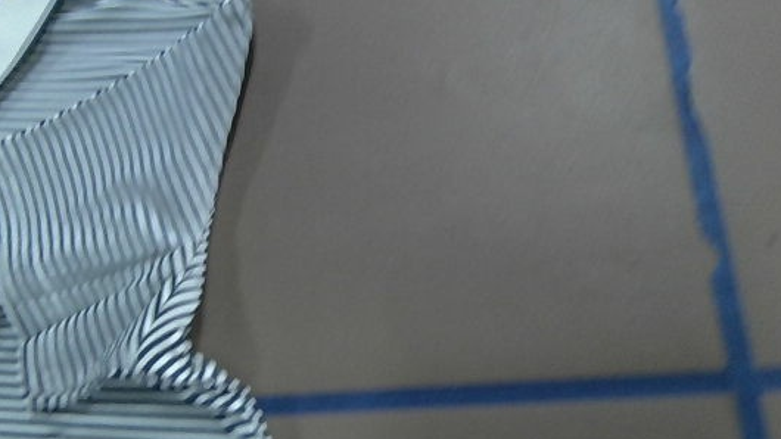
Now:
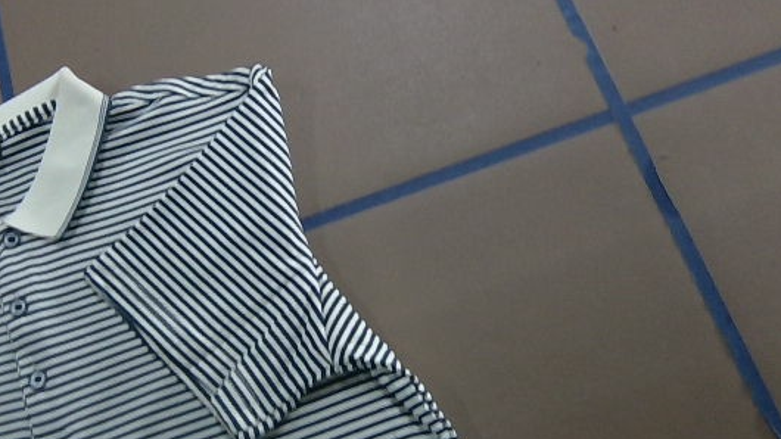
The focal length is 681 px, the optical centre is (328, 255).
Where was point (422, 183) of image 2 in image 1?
[408, 405]
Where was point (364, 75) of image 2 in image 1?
[375, 216]
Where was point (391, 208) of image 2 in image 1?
[356, 429]
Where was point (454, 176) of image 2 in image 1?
[457, 408]
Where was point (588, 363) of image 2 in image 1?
out of view
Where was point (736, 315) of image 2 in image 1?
out of view
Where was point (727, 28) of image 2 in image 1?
out of view
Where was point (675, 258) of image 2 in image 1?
out of view
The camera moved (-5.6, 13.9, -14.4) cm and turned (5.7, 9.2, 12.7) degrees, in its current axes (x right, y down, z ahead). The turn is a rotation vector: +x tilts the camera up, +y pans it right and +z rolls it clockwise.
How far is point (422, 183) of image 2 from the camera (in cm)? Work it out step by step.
Match in image 1: (408, 405)
Lens distortion: small
With the camera's turn undone = (408, 405) rotated by (-5.7, -9.2, -12.7) degrees = (339, 466)
Disparity in y = 466 - 183 = 283 px
Pixels from centre = 466 - 255 = 211 px
Depth = (focal length · move down - pixels from centre · move ahead) / disparity = (681 · 13.9 - 211 · (-14.4)) / 283 = (9465.9 - (-3038.4)) / 283 = 12504.3 / 283 = 44.2 cm
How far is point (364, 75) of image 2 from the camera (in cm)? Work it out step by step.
Match in image 1: (375, 216)
Lens distortion: small
With the camera's turn undone = (375, 216) rotated by (-5.7, -9.2, -12.7) degrees = (264, 286)
Disparity in y = 286 - 75 = 211 px
Pixels from centre = 286 - 255 = 31 px
Depth = (focal length · move down - pixels from centre · move ahead) / disparity = (681 · 13.9 - 31 · (-14.4)) / 211 = (9465.9 - (-446.4)) / 211 = 9912.3 / 211 = 47.0 cm
